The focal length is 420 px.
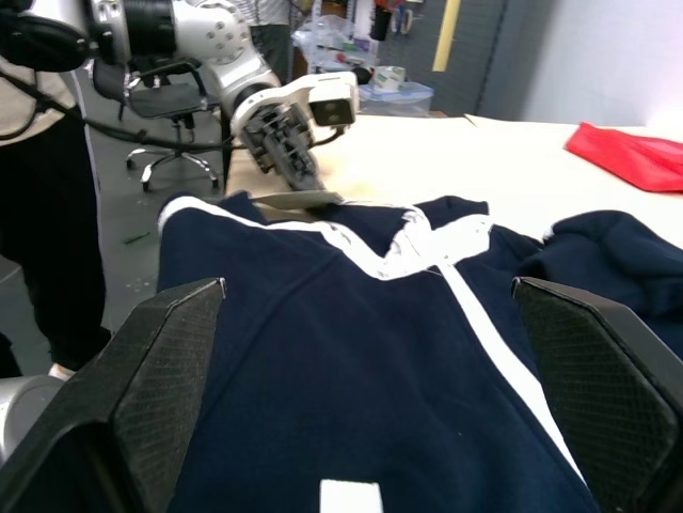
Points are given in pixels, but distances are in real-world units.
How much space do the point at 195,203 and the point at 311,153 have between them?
0.173m

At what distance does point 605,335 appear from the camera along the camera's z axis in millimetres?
69

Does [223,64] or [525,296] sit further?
[223,64]

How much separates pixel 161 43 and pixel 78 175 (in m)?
0.514

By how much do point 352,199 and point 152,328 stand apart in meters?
0.389

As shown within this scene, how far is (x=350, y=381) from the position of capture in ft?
0.700

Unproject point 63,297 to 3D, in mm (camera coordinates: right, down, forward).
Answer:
(-565, 88, 866)

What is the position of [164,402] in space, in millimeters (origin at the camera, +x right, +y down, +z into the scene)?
(-28, 24, 68)

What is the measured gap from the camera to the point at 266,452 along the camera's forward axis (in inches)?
7.00

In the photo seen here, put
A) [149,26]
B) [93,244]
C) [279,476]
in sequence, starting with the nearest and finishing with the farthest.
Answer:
[279,476] → [149,26] → [93,244]

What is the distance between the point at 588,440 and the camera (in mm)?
73

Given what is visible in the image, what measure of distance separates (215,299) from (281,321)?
14.2cm

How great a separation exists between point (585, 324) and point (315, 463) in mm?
138

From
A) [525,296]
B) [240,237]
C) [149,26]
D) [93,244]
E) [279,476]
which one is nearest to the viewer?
[525,296]

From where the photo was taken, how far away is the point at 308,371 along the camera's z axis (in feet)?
0.703

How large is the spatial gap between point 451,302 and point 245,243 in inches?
5.39

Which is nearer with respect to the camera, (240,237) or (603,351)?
(603,351)

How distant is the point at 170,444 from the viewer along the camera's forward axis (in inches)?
2.70

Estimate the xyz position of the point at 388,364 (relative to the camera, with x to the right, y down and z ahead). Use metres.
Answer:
(0.028, 0.059, 0.226)

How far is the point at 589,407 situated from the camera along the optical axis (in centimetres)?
7.2

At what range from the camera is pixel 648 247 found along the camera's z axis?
0.284m

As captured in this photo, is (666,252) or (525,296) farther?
(666,252)

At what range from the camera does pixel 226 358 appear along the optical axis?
210 millimetres
